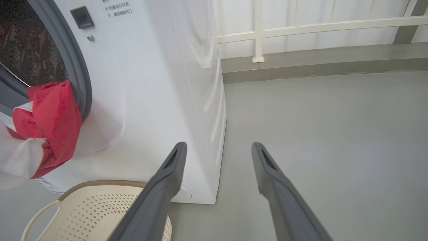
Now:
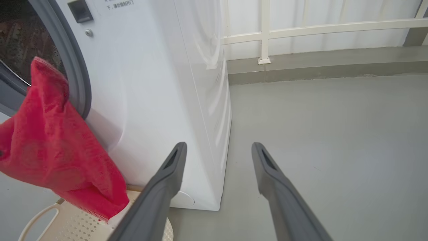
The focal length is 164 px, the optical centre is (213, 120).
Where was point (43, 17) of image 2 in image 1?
[46, 22]
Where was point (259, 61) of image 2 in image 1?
[253, 60]
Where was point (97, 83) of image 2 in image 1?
[97, 84]
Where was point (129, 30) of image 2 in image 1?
[129, 35]
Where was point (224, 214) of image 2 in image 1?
[220, 207]
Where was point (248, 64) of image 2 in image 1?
[242, 63]
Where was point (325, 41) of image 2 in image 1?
[317, 39]
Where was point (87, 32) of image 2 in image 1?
[88, 37]
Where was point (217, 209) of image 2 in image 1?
[213, 202]
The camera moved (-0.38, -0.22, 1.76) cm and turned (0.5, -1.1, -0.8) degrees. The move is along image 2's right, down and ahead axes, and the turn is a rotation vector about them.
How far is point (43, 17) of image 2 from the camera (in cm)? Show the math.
Match in image 1: (46, 22)
Lens distortion: too large to triangulate
Estimated depth: about 17.8 cm
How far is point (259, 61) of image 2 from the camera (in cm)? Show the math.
Match in image 1: (253, 60)
Lens distortion: small
With the camera's turn undone = (253, 60) rotated by (-0.5, 1.1, 0.8) degrees = (257, 62)
Parallax in x = 257 - 259 = -2 px, too small to triangulate
Estimated depth: about 96.7 cm
